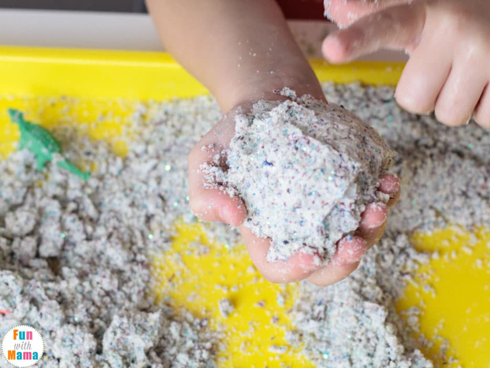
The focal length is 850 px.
what depth is the green toy dinosaur at -> 38.0 cm
From end to end, how long is the green toy dinosaur? -> 4.6 cm
